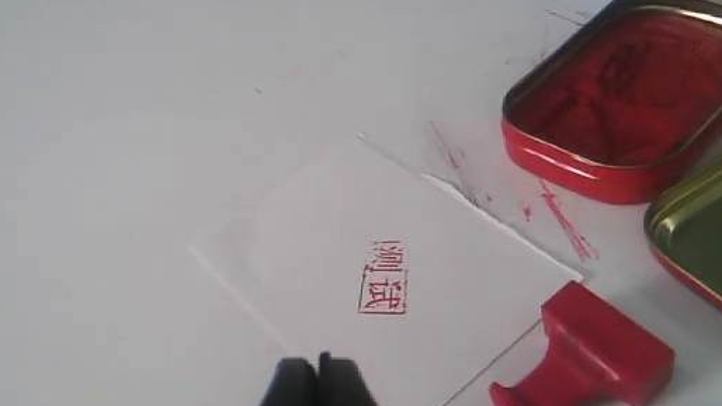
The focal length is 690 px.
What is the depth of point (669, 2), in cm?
35.3
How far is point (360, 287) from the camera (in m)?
0.29
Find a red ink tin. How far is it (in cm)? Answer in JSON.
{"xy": [610, 121], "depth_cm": 31.6}
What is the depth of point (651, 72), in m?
0.34
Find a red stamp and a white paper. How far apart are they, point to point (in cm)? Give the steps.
Red stamp: at (385, 276), depth: about 28.9 cm
White paper: at (357, 262), depth: about 29.7 cm
Gap in the image plane: about 1.2 cm
Depth gap = 29.7 - 28.9 = 0.8 cm
Straight-line distance = sqrt(gap in the image plane^2 + depth gap^2) = sqrt(1.2^2 + 0.8^2) = 1.4 cm
